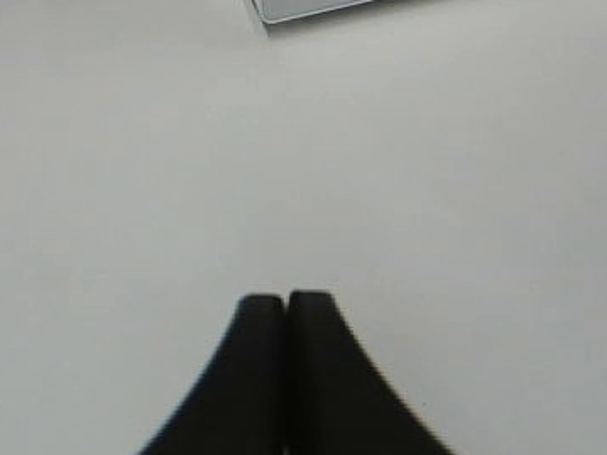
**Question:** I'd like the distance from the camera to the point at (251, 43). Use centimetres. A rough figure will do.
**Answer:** 54 centimetres

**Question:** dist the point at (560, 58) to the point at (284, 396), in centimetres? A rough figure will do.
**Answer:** 45 centimetres

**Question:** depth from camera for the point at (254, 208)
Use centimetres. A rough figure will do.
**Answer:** 46 centimetres

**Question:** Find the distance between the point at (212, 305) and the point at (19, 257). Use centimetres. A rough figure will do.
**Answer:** 11 centimetres

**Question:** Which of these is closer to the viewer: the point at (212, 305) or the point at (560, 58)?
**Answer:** the point at (212, 305)

